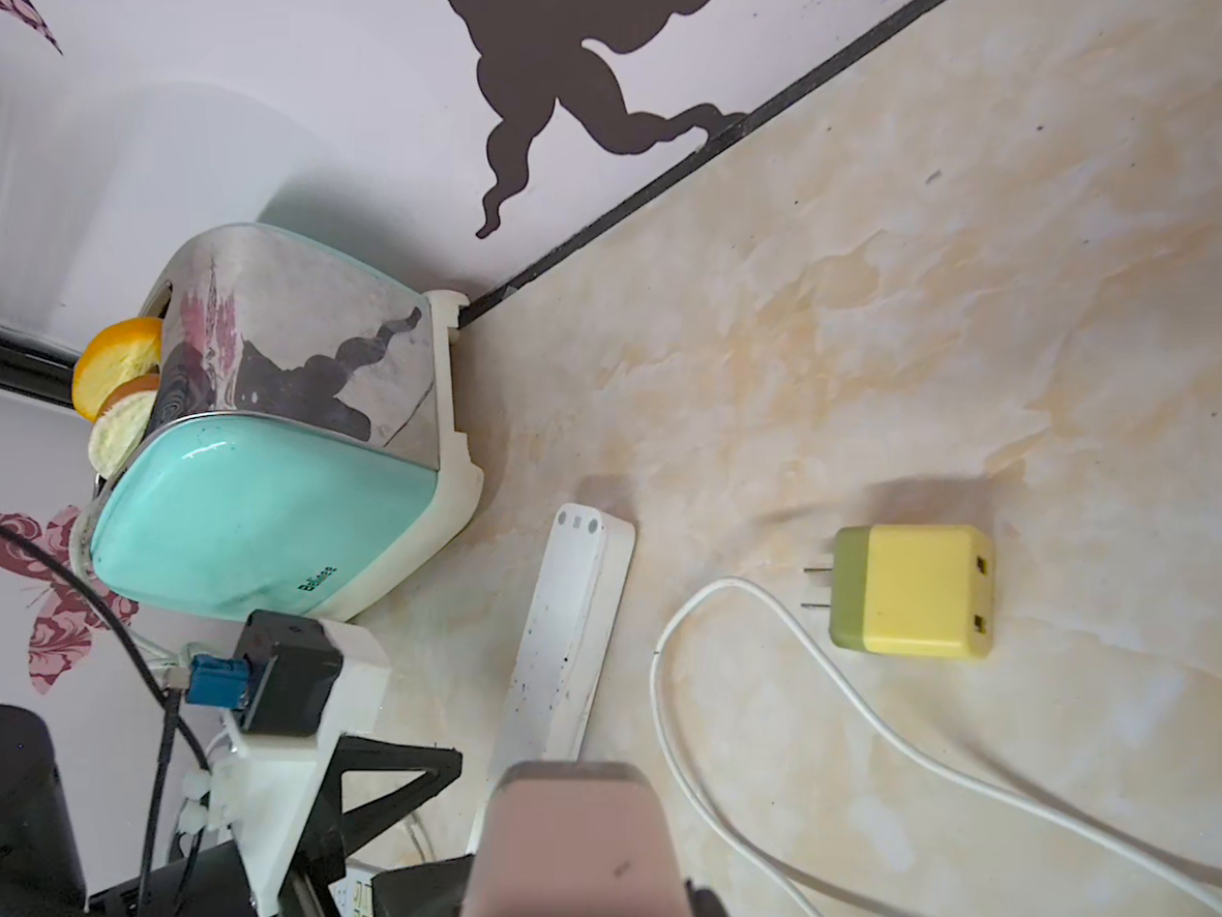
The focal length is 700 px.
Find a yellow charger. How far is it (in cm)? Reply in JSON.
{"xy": [914, 573], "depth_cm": 23.5}
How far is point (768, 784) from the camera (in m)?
0.29
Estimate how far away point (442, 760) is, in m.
0.35
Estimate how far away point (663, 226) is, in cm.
40.0
